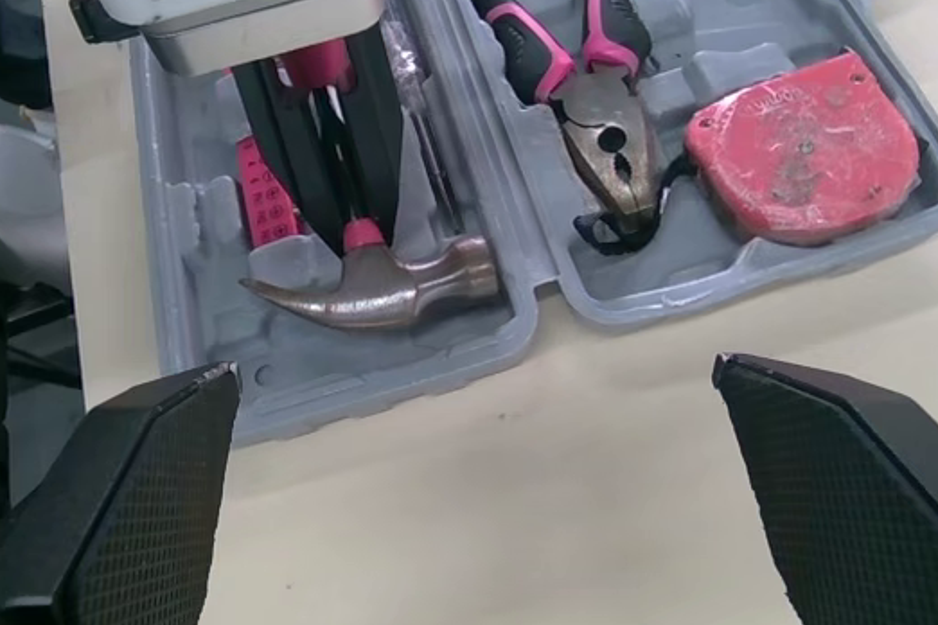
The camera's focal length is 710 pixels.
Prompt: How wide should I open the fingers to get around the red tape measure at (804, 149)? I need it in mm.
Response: Just about 57 mm.

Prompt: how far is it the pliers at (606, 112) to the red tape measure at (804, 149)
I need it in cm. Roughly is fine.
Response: I get 6 cm.

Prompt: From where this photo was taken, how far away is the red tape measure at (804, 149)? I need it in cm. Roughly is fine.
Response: Depth: 21 cm.

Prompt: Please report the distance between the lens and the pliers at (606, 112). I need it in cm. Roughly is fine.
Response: I'd say 23 cm.

